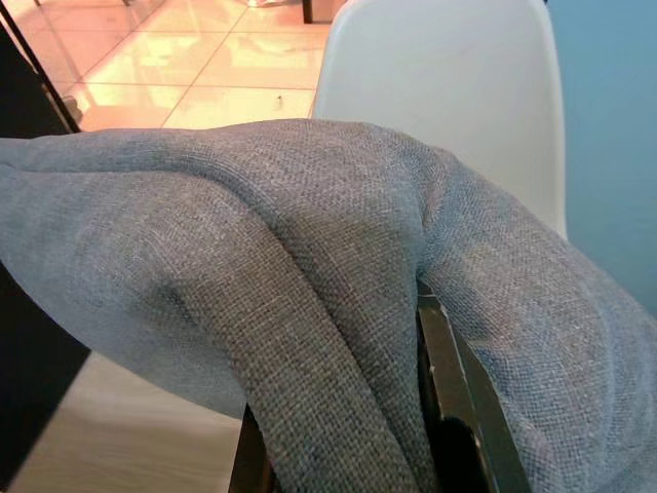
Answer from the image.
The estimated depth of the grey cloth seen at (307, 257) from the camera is 73mm.
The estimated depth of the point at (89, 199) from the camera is 105mm.
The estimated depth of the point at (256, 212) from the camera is 79mm.
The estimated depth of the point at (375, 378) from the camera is 66mm.
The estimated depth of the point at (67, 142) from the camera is 131mm.
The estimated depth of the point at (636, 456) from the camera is 102mm.
